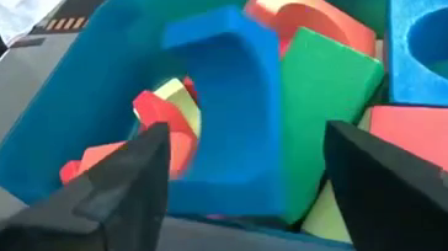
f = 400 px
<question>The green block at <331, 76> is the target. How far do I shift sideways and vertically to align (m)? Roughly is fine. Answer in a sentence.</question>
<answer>Centering the claw on the green block at <331, 76> means moving it 0.03 meters right and 0.01 meters up.</answer>
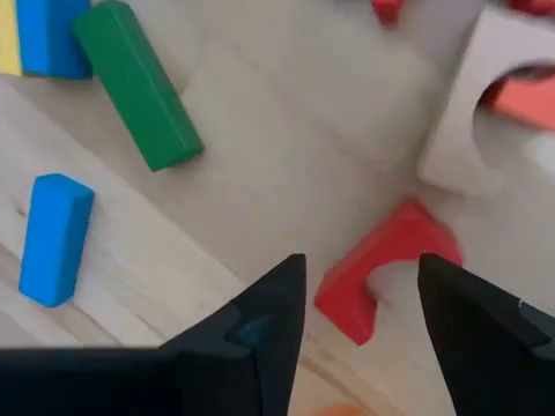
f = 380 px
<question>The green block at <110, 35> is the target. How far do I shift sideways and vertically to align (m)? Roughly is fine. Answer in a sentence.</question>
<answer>Centering the claw on the green block at <110, 35> means moving it 0.11 meters left and 0.07 meters up.</answer>
